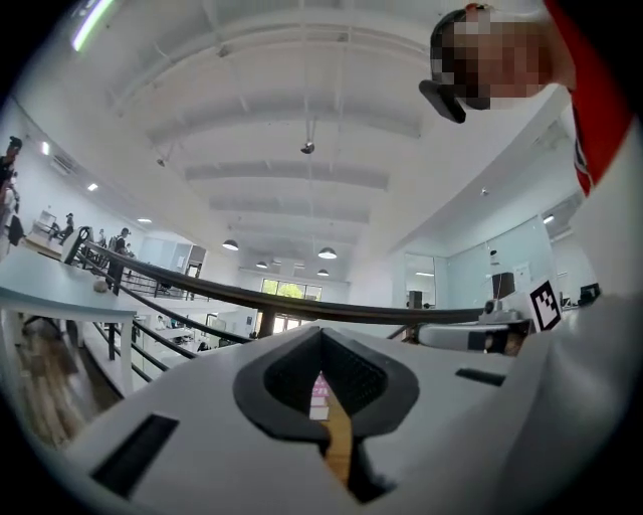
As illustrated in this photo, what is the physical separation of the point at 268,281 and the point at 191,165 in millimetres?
5782

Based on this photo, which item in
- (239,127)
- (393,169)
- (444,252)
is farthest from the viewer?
(444,252)

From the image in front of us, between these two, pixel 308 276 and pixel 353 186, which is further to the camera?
pixel 308 276

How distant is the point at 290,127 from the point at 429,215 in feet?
8.755

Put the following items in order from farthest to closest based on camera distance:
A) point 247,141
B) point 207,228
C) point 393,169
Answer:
point 207,228 > point 393,169 > point 247,141

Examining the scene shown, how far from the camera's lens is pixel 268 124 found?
2.017 metres

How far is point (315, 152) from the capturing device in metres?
2.712

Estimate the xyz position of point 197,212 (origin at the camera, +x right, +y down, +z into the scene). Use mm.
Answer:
(-4021, -1396, 4016)

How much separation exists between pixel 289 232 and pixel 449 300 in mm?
5610

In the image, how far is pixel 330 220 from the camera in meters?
4.817

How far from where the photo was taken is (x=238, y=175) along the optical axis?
10.735ft

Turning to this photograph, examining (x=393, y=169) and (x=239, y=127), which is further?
(x=393, y=169)

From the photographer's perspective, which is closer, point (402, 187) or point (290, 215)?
point (402, 187)

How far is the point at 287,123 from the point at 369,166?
1.820 meters

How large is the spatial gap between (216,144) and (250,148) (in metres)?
0.797

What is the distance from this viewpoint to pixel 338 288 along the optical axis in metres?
7.000

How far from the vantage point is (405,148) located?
7.338ft

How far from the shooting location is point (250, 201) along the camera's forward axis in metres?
4.423

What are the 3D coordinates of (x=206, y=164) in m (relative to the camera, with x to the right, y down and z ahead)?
(-2.900, -2.307, 2.936)

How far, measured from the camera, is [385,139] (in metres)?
2.175

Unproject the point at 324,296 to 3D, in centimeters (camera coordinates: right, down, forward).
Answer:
(12.2, 191.0, 697.9)

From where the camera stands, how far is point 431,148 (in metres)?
1.618

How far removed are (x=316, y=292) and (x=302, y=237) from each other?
270.5 cm
